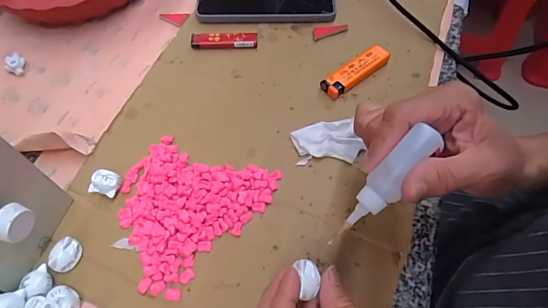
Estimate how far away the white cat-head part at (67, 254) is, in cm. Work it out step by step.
Edges: (75, 238), (54, 271)
Physical size ≈ 3.1 cm
Size in pixels = √((75 - 54)² + (271 - 238)²) = 39 px
Focal length ≈ 380 px
Depth = focal length · physical size / size in pixels = 380 · 3.1 / 39 = 30.2 cm
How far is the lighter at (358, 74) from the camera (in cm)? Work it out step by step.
Edges: (324, 92), (385, 50)
Physical size ≈ 7.7 cm
Size in pixels = √((385 - 324)² + (92 - 50)²) = 74 px
Depth = focal length · physical size / size in pixels = 380 · 7.7 / 74 = 39.5 cm
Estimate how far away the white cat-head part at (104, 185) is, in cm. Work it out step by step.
Edges: (90, 178), (120, 187)
Physical size ≈ 2.8 cm
Size in pixels = √((120 - 90)² + (187 - 178)²) = 31 px
Depth = focal length · physical size / size in pixels = 380 · 2.8 / 31 = 34.3 cm
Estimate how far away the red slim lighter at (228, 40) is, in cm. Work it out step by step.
Edges: (190, 41), (257, 40)
Physical size ≈ 7.5 cm
Size in pixels = √((257 - 190)² + (41 - 40)²) = 67 px
Depth = focal length · physical size / size in pixels = 380 · 7.5 / 67 = 42.5 cm
